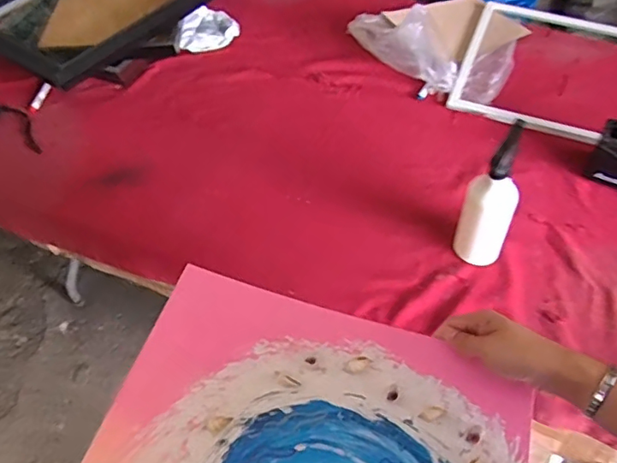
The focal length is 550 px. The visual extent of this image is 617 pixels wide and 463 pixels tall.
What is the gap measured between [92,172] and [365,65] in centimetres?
58.8

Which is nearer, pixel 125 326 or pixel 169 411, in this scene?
pixel 169 411

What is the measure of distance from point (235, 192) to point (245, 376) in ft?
1.572

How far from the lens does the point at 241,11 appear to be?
130.1 cm

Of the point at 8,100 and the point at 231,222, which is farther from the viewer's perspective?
the point at 8,100

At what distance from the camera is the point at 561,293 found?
82.1cm

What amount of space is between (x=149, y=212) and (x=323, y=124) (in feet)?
1.179

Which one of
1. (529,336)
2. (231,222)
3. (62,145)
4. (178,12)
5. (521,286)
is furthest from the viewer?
(178,12)

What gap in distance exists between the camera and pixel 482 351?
1.723ft

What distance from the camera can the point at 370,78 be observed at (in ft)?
3.736

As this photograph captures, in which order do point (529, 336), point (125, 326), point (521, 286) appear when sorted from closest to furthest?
point (529, 336)
point (521, 286)
point (125, 326)

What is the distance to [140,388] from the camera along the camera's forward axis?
1.782 feet

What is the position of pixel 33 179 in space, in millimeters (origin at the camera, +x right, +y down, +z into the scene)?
(-485, -93, 1008)

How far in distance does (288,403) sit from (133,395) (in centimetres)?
14.8

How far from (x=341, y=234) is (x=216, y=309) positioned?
1.190 ft

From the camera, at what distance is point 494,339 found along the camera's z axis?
0.522 meters

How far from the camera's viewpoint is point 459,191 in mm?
944

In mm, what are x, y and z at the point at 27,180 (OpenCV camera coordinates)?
(-493, -91, 1004)

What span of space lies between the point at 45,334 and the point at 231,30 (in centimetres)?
104.4

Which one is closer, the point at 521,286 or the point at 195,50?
the point at 521,286

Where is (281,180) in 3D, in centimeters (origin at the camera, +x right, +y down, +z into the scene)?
(-4.8, -9.3, 99.5)

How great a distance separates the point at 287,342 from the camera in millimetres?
583

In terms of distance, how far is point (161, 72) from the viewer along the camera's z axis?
118.8cm
